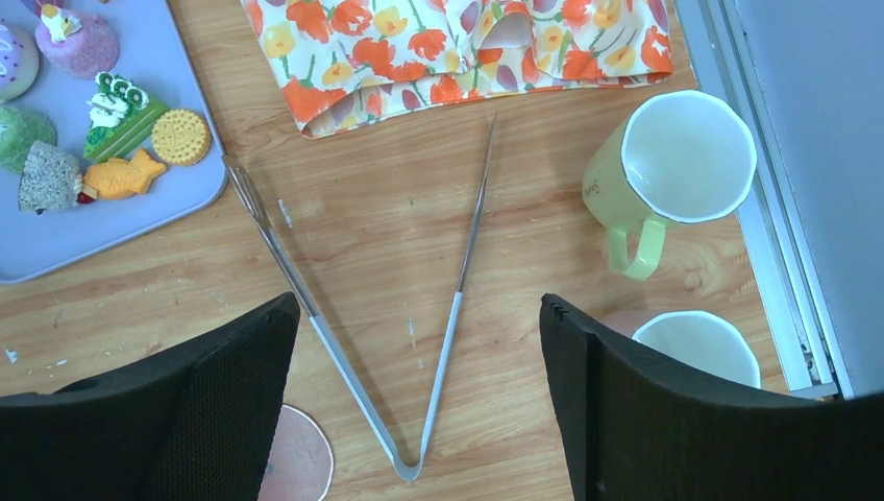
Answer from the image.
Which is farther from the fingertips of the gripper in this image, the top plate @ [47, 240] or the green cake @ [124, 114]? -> top plate
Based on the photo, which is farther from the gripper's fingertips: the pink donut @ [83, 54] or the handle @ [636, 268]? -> pink donut
